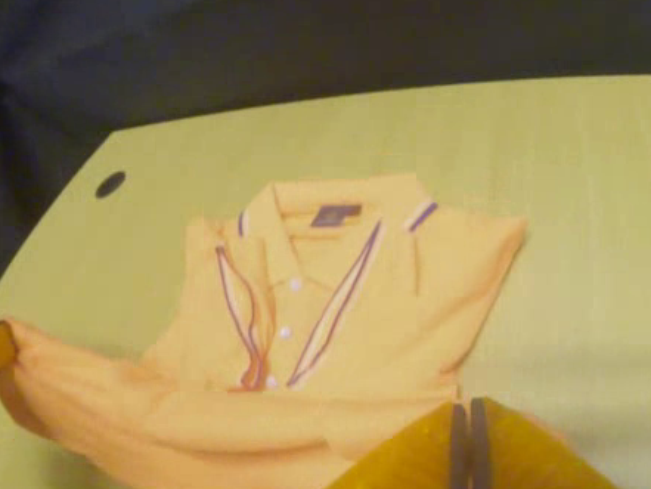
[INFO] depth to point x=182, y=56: 595 millimetres.
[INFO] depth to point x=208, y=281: 395 millimetres.
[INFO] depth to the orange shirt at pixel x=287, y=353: 323 millimetres.
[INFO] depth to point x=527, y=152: 380 millimetres.
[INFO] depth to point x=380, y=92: 546 millimetres.
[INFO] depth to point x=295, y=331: 333 millimetres.
